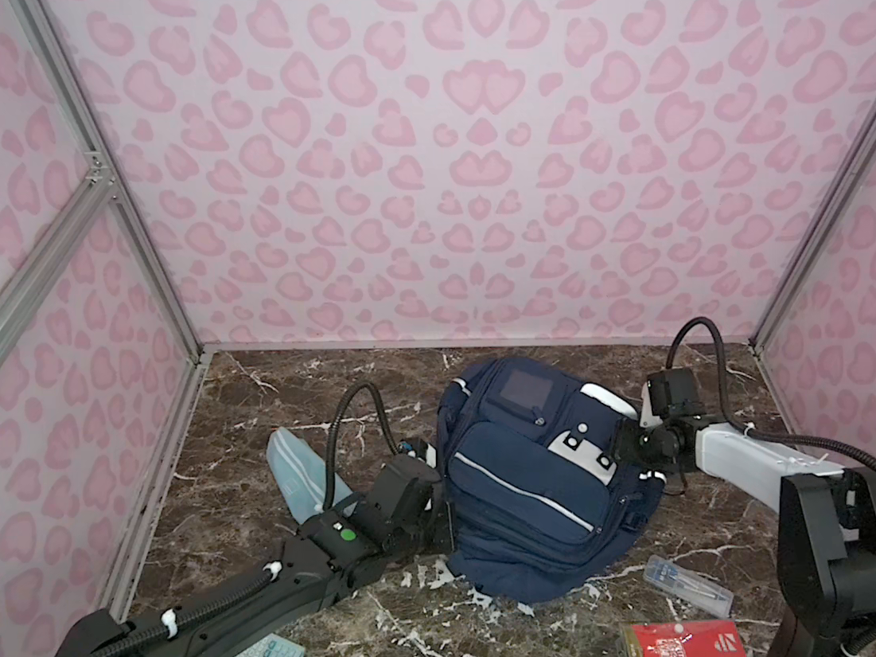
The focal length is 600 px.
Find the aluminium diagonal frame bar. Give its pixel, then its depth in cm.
(95, 185), 91.3 cm
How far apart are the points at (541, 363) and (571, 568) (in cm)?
46.4
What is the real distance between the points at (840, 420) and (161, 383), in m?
1.260
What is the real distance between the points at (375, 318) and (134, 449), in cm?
51.0
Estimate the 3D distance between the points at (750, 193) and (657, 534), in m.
0.598
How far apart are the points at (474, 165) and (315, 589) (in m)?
0.724
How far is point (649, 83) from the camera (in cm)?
88.4
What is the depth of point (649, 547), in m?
0.948
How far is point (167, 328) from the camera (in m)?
1.187
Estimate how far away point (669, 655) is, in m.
0.835
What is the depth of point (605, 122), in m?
0.929
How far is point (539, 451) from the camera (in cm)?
96.6
